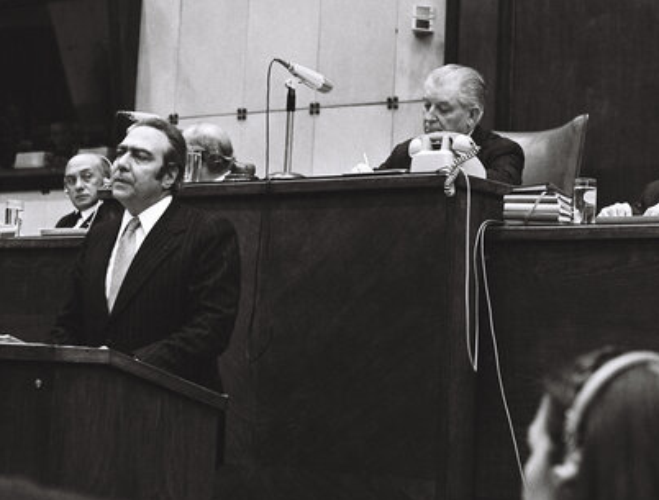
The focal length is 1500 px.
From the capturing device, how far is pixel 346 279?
4.26 m

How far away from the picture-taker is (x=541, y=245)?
13.8ft

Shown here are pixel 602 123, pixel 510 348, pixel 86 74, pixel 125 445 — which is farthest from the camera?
pixel 86 74

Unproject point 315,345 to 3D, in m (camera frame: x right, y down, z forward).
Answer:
(-0.04, 0.27, 4.28)

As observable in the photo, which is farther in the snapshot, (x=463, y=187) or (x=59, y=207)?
(x=59, y=207)

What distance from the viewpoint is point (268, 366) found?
435 cm

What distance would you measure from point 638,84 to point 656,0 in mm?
375

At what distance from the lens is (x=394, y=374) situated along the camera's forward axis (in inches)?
163

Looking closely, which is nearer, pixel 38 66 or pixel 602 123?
pixel 602 123

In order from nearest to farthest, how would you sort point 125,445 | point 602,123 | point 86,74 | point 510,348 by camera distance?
point 125,445, point 510,348, point 602,123, point 86,74

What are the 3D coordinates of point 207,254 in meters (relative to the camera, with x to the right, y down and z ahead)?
(-0.34, 0.01, 4.22)

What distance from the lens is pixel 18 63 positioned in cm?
816

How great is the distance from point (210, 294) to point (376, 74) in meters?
3.18

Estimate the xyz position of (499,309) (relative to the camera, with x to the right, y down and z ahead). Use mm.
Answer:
(474, 165, 4227)

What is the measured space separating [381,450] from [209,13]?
160 inches

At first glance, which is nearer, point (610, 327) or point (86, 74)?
point (610, 327)

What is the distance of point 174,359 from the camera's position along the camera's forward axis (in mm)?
4048

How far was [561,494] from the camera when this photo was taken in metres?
1.41

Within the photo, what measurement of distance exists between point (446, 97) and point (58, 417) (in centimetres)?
258

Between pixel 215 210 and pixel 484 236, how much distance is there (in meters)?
0.87

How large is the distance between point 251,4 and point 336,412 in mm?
3815

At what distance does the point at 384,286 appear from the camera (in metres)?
4.20

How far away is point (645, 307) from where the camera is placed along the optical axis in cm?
403
